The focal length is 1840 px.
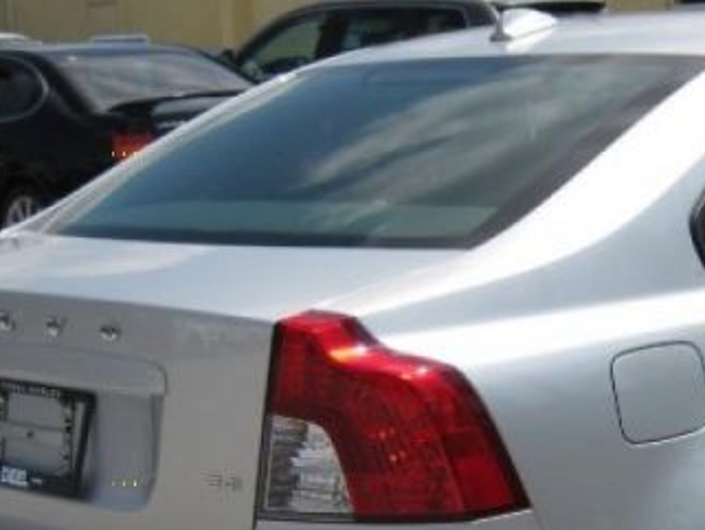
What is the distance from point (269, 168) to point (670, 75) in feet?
2.99

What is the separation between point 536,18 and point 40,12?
120 ft

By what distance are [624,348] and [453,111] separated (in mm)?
976

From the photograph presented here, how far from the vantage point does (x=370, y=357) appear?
3.10 m

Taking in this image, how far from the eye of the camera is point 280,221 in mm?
3815

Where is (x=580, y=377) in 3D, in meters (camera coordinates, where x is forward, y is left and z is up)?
(3.20, -0.40, -0.20)

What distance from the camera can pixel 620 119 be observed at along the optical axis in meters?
3.75

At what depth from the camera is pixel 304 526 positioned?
123 inches

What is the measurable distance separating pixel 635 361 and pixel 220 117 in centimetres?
171

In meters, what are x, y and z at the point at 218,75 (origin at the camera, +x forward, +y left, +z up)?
(13.25, 0.93, 1.32)

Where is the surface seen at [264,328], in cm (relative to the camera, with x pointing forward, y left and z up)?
(318, 15, -11)

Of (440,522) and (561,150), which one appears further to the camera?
(561,150)

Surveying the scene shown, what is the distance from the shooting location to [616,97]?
3876mm

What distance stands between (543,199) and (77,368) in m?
0.93

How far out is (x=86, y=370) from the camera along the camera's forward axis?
344 centimetres

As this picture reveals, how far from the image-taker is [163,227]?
3971 millimetres

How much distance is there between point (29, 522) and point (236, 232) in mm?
710

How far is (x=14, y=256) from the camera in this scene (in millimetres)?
3991

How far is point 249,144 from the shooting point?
14.2ft
